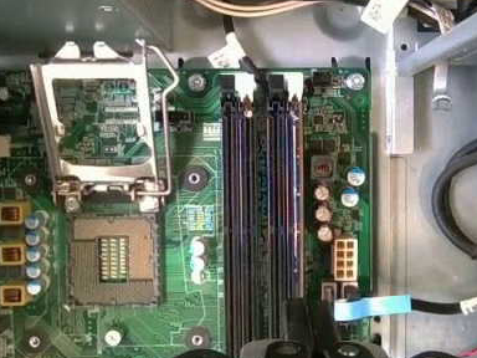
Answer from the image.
Query: The empty processor socket at x=108, y=260 width?
Result: 4.0 centimetres
Query: At what distance from the camera does the empty processor socket at x=108, y=260 appear?
Result: 22.4 centimetres
Query: How distant is the empty processor socket at x=108, y=260 from the green motherboard at x=188, y=218?
Result: 4.1 centimetres
Query: How far is the green motherboard at x=188, y=218 from me, looking through this camera?
Result: 22.5 centimetres
